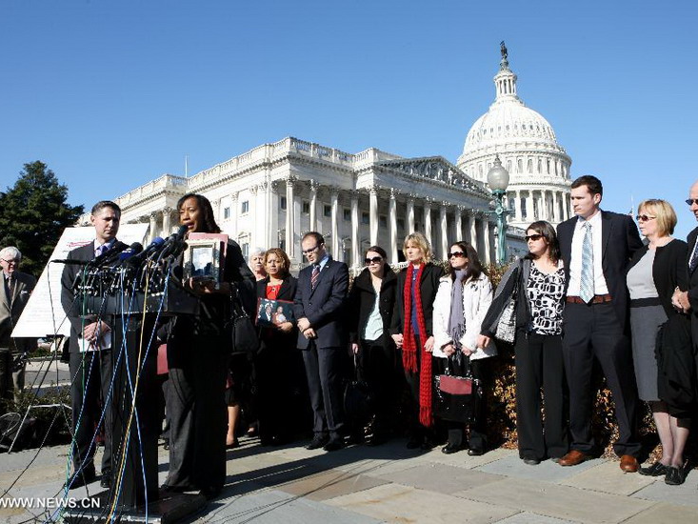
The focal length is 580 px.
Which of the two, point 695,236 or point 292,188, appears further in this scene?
point 292,188

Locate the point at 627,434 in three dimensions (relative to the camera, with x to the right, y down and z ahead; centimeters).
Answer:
(238, 148, 496)

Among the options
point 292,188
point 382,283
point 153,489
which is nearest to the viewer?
point 153,489

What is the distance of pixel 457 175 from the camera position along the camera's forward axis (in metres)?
69.5

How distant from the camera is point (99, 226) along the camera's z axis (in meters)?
5.34

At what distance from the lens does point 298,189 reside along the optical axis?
55.9 meters

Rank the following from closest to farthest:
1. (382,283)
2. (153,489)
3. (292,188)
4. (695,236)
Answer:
(153,489), (695,236), (382,283), (292,188)

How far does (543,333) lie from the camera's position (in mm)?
5474

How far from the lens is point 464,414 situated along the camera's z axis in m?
5.65

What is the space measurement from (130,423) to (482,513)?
234 centimetres

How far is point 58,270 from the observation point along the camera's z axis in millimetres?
8254

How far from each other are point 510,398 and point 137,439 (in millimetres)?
3776

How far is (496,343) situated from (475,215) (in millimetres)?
66405

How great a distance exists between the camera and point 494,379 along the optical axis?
243 inches

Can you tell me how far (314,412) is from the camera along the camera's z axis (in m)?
6.49

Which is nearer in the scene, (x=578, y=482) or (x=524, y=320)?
(x=578, y=482)

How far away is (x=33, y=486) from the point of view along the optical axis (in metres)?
4.86

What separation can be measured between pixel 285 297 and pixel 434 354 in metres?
2.02

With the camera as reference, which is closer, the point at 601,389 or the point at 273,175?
the point at 601,389

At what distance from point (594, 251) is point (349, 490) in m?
3.05

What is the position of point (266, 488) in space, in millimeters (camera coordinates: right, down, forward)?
(-647, 1767, 4551)

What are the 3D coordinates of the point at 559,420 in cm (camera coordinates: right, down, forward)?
(194, 146, 533)

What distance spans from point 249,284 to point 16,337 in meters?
4.76
